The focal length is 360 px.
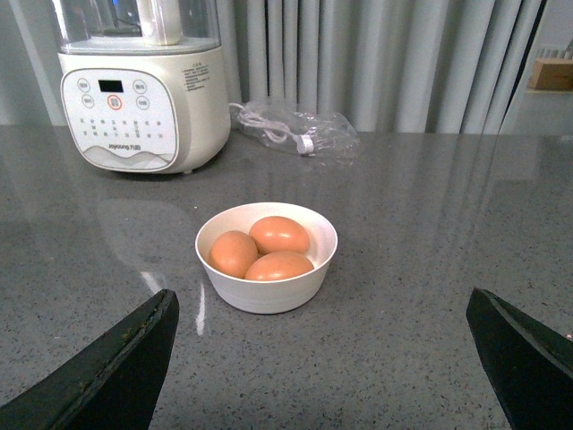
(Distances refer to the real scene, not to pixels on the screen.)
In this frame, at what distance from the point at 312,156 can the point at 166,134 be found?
0.789 ft

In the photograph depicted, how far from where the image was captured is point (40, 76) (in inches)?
27.88

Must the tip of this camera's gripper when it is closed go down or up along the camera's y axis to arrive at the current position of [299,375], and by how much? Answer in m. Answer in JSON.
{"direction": "down", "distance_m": 0.084}

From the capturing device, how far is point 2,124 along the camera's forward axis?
0.760 m

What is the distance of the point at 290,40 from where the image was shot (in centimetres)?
64.4

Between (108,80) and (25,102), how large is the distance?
19.04 inches

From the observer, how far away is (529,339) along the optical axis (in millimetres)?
78

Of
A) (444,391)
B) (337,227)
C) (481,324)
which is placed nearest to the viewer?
(481,324)

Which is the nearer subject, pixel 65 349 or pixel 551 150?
pixel 65 349

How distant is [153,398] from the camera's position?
87 mm

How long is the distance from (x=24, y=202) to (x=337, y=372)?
44.8 cm

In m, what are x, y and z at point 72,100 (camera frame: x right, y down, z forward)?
(-0.272, -0.151, 0.448)

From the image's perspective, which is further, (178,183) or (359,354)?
(178,183)

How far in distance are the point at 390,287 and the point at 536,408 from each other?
0.810ft

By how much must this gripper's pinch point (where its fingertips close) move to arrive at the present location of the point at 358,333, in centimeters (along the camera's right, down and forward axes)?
(4.7, 6.6, 17.4)

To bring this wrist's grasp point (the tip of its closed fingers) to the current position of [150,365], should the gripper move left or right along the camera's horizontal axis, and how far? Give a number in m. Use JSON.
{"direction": "left", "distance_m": 0.040}

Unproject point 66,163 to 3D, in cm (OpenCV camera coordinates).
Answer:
(-35.5, -9.0, 56.8)

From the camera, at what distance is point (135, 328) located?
79 mm

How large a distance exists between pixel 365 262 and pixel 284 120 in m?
0.364

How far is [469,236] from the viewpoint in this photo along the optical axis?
0.389 m

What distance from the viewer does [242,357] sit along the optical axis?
0.838ft

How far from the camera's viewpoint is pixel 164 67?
0.430 m

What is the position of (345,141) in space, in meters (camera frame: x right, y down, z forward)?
(0.096, -0.130, 0.593)

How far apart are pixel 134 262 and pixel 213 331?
128mm

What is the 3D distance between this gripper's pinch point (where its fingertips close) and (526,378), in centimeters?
5.2

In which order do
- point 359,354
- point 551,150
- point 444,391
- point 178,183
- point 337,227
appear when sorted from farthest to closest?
point 551,150
point 178,183
point 337,227
point 359,354
point 444,391

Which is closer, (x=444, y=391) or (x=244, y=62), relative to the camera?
(x=444, y=391)
